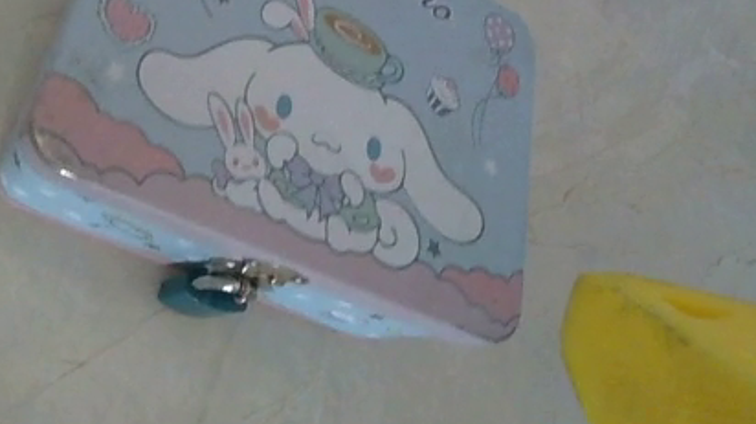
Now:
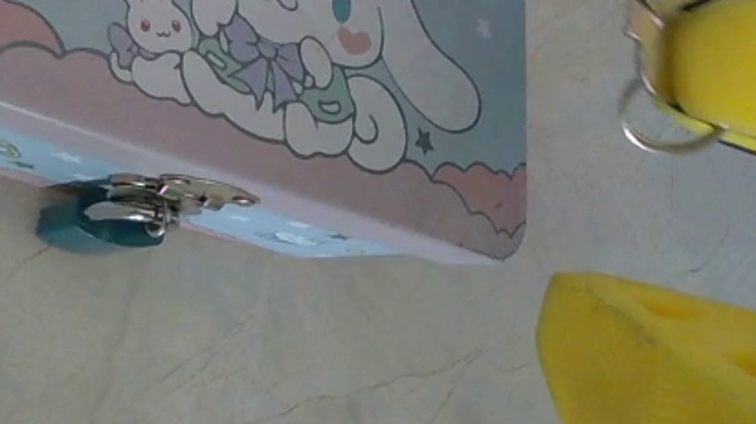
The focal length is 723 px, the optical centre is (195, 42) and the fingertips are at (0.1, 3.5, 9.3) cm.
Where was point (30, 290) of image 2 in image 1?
[152, 338]
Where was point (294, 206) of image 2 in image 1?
[334, 287]
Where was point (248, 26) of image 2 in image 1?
[304, 162]
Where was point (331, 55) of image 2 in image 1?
[363, 184]
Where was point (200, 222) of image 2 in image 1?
[275, 299]
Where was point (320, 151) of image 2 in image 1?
[351, 250]
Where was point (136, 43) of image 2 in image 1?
[229, 172]
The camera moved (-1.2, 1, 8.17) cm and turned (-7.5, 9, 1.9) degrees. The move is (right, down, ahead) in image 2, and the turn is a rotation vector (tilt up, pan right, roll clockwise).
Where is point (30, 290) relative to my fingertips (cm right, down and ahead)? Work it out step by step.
Match in image 1: (152, 338)
Lens distortion: small
Corrected for the turn = (152, 338) rotated by (7.5, -9, -1.9) degrees = (49, 240)
Disparity in y = 240 - 290 = -50 px
Pixels from centre = 240 - 42 = 198 px
Depth = (focal length × move down - pixels from centre × move ahead) / disparity = (723 × 1 - 198 × 8.17) / (-50) = (723 - 1617.66) / (-50) = -894.66 / (-50) = 17.9 cm
Right of the camera = (x - centre x) × depth / focal length = (30 - 195) × 17.9 / 723 = -4.1 cm
Down from the camera = (y - centre y) × depth / focal length = (290 - 42) × 17.9 / 723 = 6.1 cm
Offset = (right, down, depth) - fingertips = (-4.1, 6.1, 17.9) - (0.1, 3.5, 9.3) = (-4.2, 2.6, 8.6) cm
Is that point where the fingertips would close? no
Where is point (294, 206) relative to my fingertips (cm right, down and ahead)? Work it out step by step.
Match in image 1: (334, 287)
Lens distortion: small
Corrected for the turn = (334, 287) rotated by (7.5, -9, -1.9) degrees = (222, 179)
Disparity in x = 222 - 294 = -72 px
Pixels from centre = 222 - 195 = 27 px
Depth = (focal length × move right - pixels from centre × move ahead) / disparity = (723 × (-1.2) - 27 × 8.17) / (-72) = (-867.6 - 220.59) / (-72) = -1088.19 / (-72) = 15.1 cm
Right of the camera = (x - centre x) × depth / focal length = (294 - 195) × 15.1 / 723 = 2.1 cm
Down from the camera = (y - centre y) × depth / focal length = (206 - 42) × 15.1 / 723 = 3.4 cm
Offset = (right, down, depth) - fingertips = (2.1, 3.4, 15.1) - (0.1, 3.5, 9.3) = (2.0, -0.1, 5.8) cm
Is that point where the fingertips would close? no
